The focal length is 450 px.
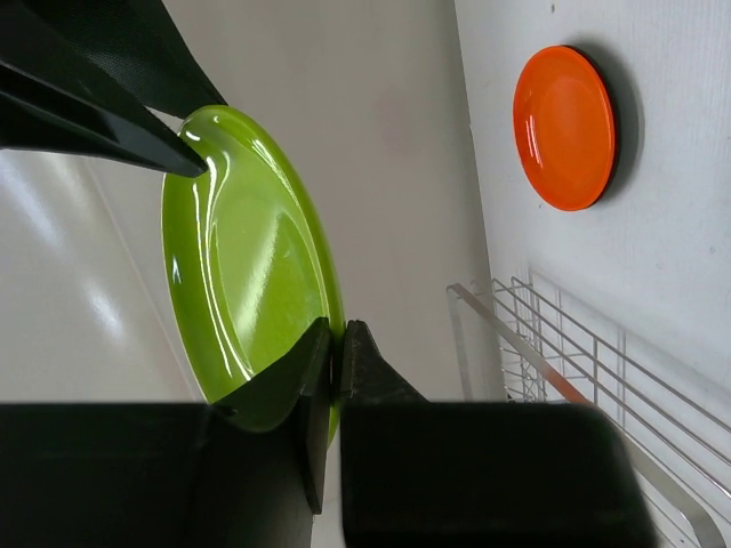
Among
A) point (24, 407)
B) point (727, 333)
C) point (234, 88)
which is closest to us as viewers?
point (24, 407)

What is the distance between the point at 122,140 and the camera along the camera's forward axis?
17.4 cm

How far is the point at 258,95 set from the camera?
23.46 inches

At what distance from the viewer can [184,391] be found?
723 mm

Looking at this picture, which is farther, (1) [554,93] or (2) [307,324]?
(1) [554,93]

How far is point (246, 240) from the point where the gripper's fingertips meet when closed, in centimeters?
7.0

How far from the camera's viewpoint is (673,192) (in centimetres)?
33.2

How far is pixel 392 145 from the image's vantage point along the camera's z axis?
65.3 centimetres

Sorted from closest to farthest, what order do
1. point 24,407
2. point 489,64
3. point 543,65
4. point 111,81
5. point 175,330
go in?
1. point 24,407
2. point 111,81
3. point 543,65
4. point 489,64
5. point 175,330

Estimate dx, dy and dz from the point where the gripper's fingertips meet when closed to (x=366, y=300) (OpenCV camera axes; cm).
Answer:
(2.0, 2.0, 58.3)

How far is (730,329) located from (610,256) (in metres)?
0.124

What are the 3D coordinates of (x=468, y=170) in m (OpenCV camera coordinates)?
(0.172, -0.165, 0.688)

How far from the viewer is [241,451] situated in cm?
4.5

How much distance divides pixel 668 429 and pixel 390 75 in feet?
1.734

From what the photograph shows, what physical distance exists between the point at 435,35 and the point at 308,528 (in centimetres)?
66.4

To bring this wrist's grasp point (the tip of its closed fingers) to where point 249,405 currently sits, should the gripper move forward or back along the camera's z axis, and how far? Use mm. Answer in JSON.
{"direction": "back", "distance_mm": 72}

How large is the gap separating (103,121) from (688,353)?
0.432 metres

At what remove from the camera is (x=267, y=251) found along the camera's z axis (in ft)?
0.605

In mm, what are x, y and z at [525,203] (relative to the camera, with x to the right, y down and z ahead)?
(211, -93, 557)

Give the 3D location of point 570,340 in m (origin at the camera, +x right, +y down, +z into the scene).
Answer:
(0.249, 0.073, 0.520)

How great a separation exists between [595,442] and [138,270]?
0.692m

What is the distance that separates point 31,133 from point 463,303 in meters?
0.677

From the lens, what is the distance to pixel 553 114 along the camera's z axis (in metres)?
0.441

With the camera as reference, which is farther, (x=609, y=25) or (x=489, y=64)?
(x=489, y=64)

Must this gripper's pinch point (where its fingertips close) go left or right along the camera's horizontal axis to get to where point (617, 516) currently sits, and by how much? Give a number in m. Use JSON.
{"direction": "right", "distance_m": 0.023}

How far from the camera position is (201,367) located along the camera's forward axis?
23.3 centimetres
